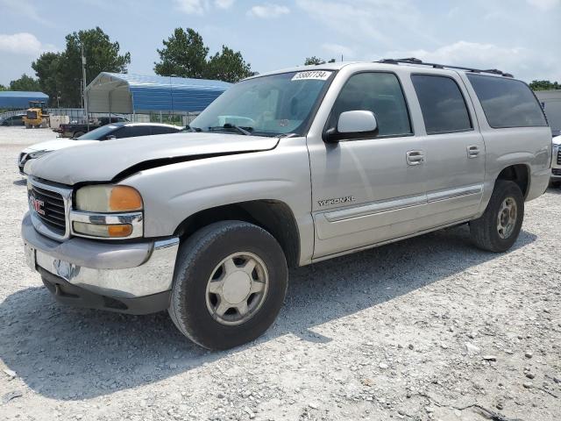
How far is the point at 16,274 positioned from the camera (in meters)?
4.27

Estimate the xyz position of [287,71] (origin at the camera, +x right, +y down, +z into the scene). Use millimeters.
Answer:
(55, -1168, 3889)

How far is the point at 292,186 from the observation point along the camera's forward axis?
3.03 meters

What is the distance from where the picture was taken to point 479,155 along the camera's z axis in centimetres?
445

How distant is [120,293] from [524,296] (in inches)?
126

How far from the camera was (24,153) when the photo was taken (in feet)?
32.0

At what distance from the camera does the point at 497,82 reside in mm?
5023

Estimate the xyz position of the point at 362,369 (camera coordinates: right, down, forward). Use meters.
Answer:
(0.48, 0.94, 2.74)

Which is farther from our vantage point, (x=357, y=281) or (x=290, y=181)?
(x=357, y=281)

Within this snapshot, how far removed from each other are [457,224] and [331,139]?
6.57 ft

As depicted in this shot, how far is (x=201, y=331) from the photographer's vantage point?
108 inches

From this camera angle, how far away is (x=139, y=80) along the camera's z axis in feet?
87.8

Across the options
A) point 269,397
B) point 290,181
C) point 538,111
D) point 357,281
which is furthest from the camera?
point 538,111

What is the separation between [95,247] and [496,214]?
408 cm

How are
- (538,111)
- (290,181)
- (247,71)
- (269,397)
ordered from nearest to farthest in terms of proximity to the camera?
(269,397), (290,181), (538,111), (247,71)

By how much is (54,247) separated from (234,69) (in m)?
52.2

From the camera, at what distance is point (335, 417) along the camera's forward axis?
7.55 feet

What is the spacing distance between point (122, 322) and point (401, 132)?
261 cm

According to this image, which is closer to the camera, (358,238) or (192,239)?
(192,239)

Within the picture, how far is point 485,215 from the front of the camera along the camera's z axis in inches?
192

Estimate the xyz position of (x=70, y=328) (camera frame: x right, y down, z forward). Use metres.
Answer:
(-1.46, 0.82, 3.22)

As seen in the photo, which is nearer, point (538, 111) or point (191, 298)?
point (191, 298)

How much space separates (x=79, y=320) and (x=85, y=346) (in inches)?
16.4
